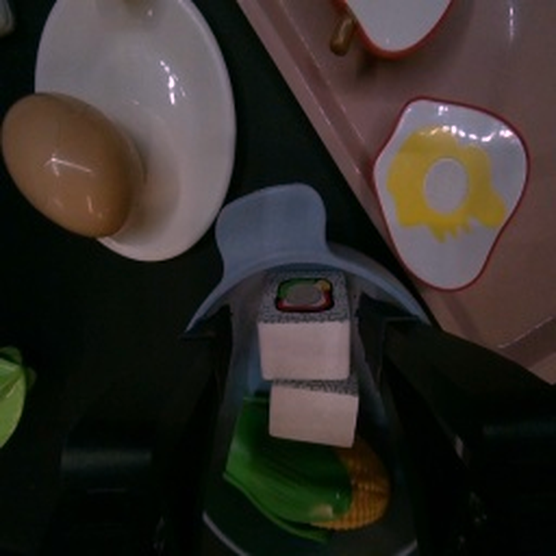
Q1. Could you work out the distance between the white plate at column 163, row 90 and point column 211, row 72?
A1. 2.8 centimetres or so.

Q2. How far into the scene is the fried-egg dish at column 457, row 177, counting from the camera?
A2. Around 14.0 centimetres.

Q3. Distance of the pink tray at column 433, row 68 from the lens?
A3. 15.1 centimetres from the camera.

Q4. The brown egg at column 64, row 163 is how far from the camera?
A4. Close to 14.8 centimetres.

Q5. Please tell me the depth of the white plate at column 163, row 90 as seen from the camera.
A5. It's 17.1 centimetres away.

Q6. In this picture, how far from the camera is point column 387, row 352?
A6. 11.7 centimetres, roughly.

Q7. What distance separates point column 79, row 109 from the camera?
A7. Depth: 15.6 centimetres.

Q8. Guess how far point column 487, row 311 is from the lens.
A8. Approximately 17.6 centimetres.

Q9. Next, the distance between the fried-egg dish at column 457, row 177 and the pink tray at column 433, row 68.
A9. They're about 4.1 centimetres apart.

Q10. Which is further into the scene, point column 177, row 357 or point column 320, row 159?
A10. Looks like point column 320, row 159.

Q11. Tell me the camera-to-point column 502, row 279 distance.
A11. I'd estimate 17.1 centimetres.

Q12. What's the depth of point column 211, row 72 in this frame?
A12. Point column 211, row 72 sits about 16.0 centimetres away.

